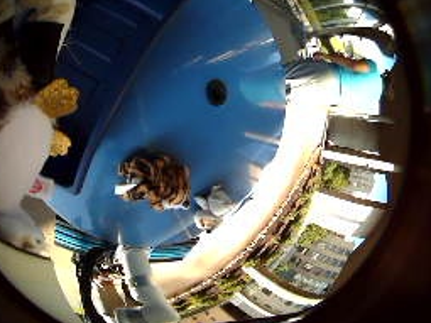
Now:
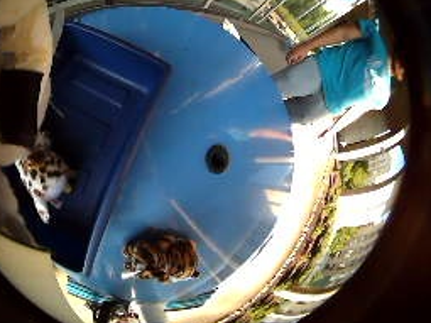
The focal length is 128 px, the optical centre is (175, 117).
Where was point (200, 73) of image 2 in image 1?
[209, 18]
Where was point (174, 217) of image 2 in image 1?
[169, 140]
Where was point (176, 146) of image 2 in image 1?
[180, 71]
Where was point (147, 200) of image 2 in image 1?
[148, 116]
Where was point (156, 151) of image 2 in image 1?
[162, 71]
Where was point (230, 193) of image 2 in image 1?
[222, 131]
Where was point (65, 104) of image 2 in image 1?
[81, 21]
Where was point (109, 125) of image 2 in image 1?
[121, 42]
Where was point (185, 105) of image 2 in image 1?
[192, 40]
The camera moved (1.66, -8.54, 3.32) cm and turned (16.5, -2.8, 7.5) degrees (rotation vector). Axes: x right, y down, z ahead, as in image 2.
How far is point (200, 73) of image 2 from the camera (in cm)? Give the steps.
In image 1: (209, 18)
Lens distortion: too large to triangulate
Depth ≈ 35.7 cm
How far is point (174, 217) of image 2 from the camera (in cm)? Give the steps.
In image 1: (169, 140)
Lens distortion: too large to triangulate
Depth ≈ 23.8 cm
